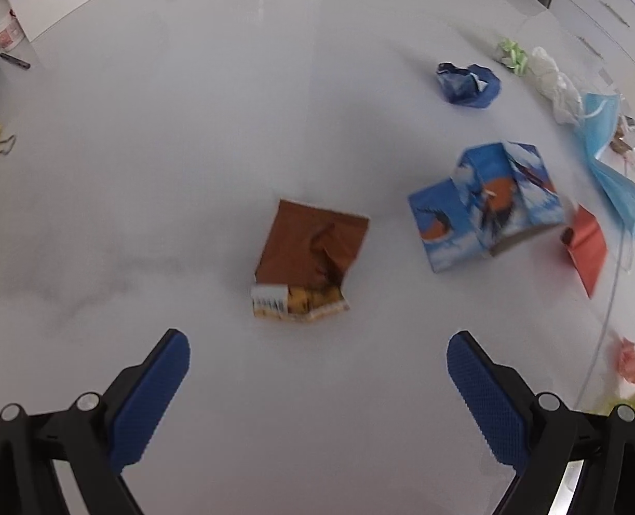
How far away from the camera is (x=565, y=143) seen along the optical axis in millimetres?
234

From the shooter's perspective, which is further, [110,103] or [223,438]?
[110,103]

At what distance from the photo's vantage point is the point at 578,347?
176 millimetres

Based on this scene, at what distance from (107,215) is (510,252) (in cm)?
26.0

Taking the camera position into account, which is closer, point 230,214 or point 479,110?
point 230,214

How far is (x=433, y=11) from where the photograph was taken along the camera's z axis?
270 mm

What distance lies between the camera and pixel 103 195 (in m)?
0.17

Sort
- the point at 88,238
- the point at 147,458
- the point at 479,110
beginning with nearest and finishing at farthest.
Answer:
the point at 147,458, the point at 88,238, the point at 479,110

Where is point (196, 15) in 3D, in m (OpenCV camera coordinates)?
(-0.116, -0.230, 0.224)

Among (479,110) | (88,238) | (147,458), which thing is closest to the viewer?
(147,458)

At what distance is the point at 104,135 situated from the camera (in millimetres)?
179

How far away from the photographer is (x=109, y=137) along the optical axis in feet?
0.59

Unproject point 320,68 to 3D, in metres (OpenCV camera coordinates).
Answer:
(0.002, -0.143, 0.214)

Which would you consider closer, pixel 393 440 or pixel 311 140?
pixel 393 440

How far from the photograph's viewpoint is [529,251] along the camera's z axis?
191mm

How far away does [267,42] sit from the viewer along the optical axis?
21.8cm

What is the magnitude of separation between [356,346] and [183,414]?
0.321 ft

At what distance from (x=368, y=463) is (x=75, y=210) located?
231 mm

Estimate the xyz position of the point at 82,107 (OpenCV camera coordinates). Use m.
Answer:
(-0.188, -0.119, 0.184)

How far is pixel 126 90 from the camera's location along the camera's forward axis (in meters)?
0.19

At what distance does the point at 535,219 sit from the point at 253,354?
0.16m

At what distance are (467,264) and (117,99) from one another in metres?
0.27

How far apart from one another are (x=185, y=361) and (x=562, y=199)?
0.949ft
